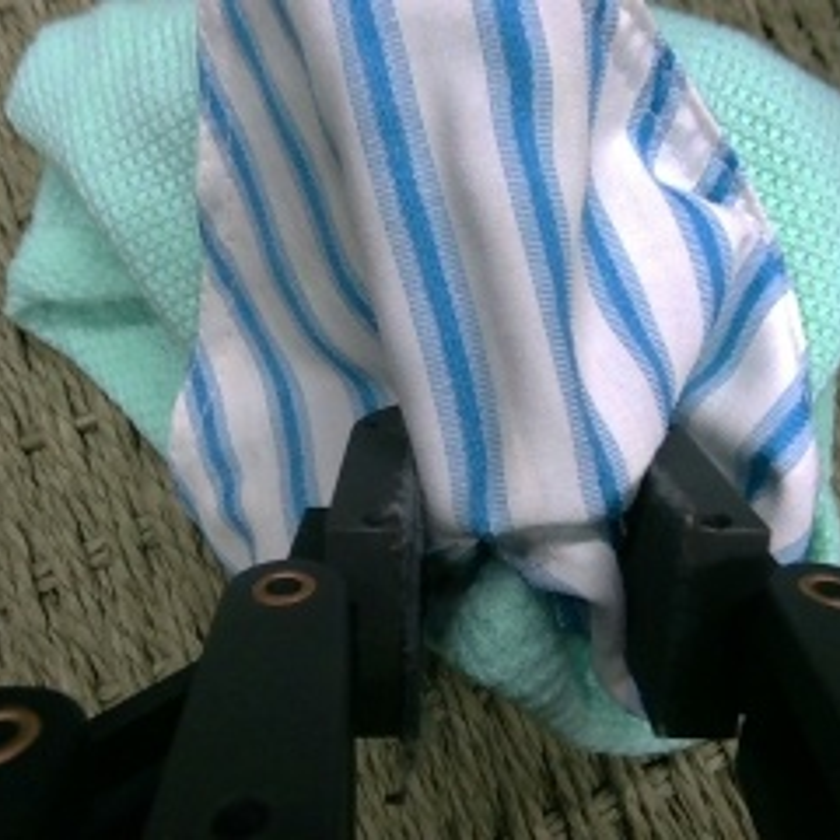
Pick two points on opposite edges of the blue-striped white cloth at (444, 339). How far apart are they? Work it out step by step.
Actual size: about 7.9 cm
Edge pixels: (199, 322), (803, 365)
Size in the image = sqrt((803 - 199)^2 + (365 - 322)^2) = 606 px
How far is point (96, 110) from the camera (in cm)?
11.3
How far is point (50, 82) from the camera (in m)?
0.12
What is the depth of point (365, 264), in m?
0.08
